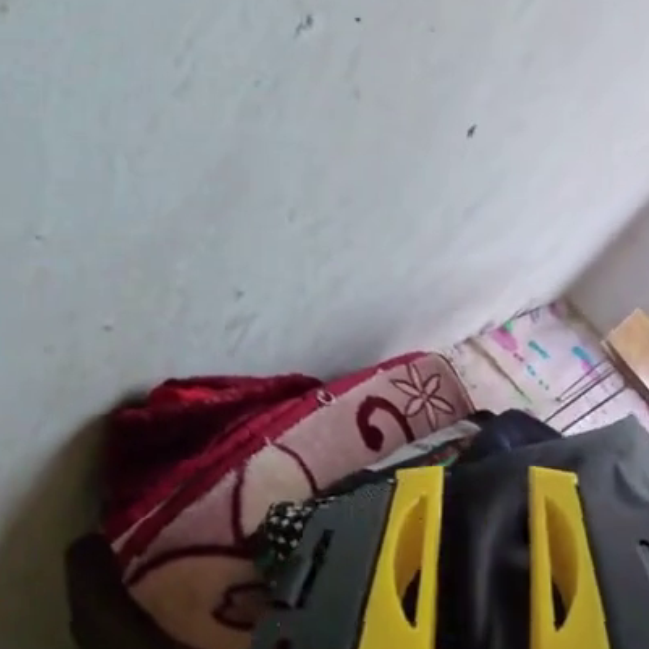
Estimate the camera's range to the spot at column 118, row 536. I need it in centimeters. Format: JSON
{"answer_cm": 57.6}
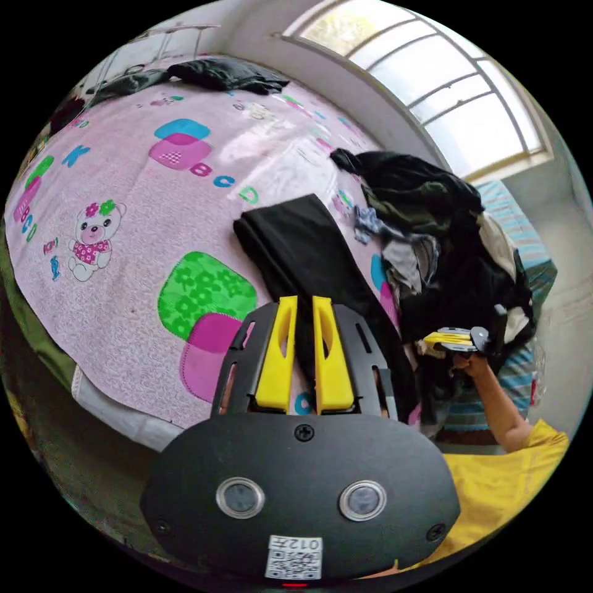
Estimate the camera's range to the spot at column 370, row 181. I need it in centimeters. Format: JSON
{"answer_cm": 77.8}
